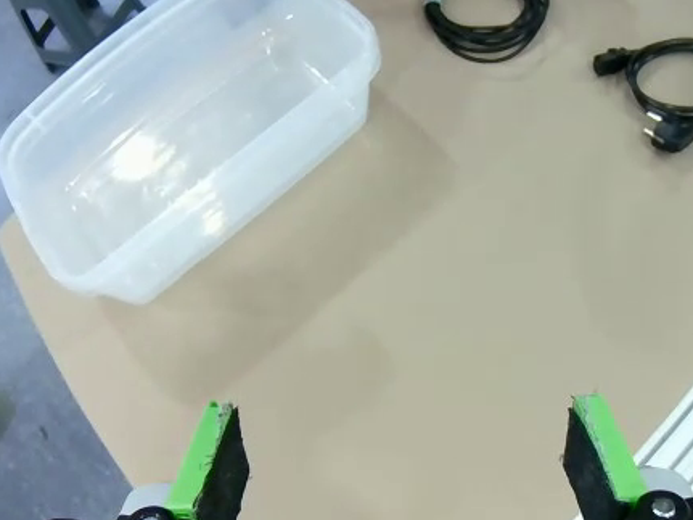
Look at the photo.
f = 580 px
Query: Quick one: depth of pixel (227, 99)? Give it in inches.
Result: About 23.0 in
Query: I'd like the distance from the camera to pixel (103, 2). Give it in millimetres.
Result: About 1951 mm
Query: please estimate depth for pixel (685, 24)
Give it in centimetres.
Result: About 56.5 cm
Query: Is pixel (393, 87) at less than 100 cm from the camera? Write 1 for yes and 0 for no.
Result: 1
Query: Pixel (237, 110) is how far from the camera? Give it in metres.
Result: About 0.577 m
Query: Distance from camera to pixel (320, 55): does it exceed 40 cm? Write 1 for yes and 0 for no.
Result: 1
